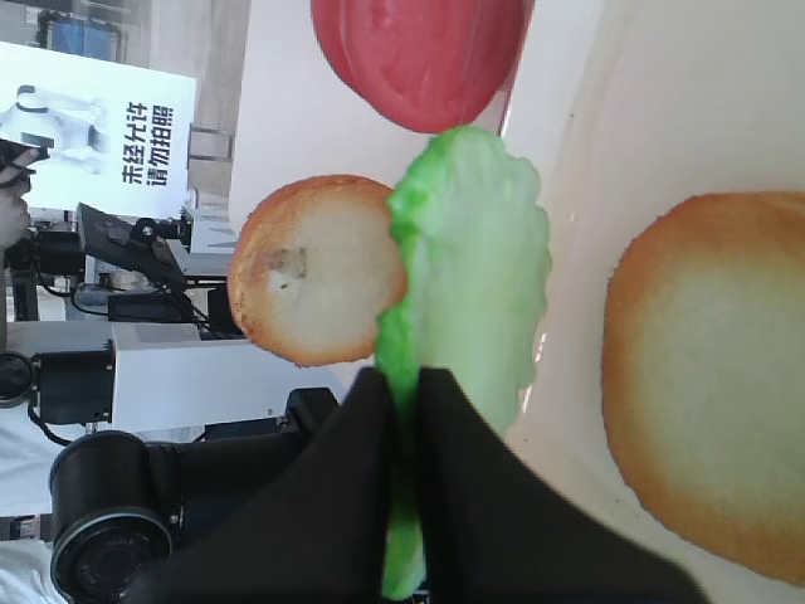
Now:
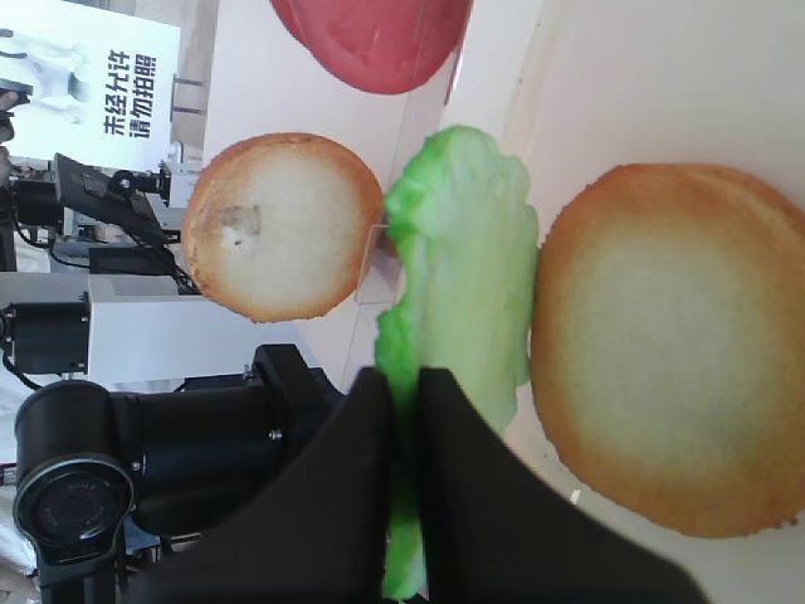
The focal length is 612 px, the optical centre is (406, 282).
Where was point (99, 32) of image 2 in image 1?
[117, 84]
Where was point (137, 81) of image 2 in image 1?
[155, 131]
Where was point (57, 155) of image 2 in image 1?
[80, 205]
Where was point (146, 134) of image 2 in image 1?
[163, 181]
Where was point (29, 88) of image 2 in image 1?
[50, 141]
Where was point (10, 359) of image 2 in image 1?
[35, 409]
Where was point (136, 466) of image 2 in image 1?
[174, 518]
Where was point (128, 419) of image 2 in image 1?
[165, 470]
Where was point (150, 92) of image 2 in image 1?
[167, 141]
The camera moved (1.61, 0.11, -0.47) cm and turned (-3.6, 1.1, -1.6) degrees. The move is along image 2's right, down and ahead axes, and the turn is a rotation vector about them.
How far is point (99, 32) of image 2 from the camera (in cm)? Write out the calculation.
Match in image 1: (117, 84)
Lens distortion: small
Corrected for the turn = (117, 84) rotated by (3.6, -1.1, 1.6) degrees = (102, 30)
Parallax in x = 102 - 99 = 3 px, too small to triangulate
Depth ≈ 215.5 cm
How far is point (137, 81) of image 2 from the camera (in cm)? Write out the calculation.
Match in image 1: (155, 131)
Lens distortion: small
Corrected for the turn = (155, 131) rotated by (3.6, -1.1, 1.6) degrees = (141, 81)
Parallax in x = 141 - 137 = 4 px, too small to triangulate
Depth ≈ 228.4 cm
